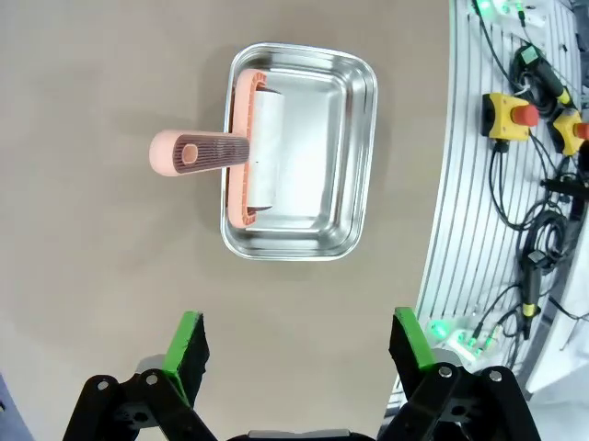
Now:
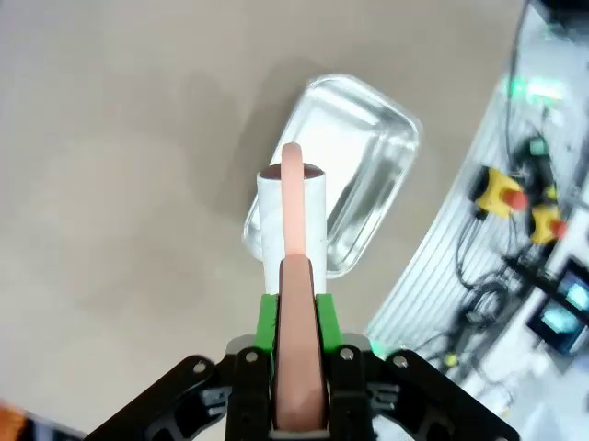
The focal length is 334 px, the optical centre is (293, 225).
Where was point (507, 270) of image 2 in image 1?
[553, 196]
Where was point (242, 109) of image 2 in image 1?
[189, 121]
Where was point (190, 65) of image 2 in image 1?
[126, 100]
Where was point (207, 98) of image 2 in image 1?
[152, 124]
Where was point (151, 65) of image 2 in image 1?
[92, 115]
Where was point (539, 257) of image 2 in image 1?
[581, 172]
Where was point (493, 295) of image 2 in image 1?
[549, 227]
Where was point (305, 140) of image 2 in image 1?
[263, 127]
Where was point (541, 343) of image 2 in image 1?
out of view
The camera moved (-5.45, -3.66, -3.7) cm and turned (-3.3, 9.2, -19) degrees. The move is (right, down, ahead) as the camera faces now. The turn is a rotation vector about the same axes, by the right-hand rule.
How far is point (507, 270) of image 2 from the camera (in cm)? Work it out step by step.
In image 1: (553, 196)
Lens distortion: too large to triangulate
Depth by eye ≈ 71.5 cm
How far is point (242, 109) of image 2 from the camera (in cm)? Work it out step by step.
In image 1: (189, 121)
Lens distortion: too large to triangulate
Depth by eye ≈ 31.3 cm
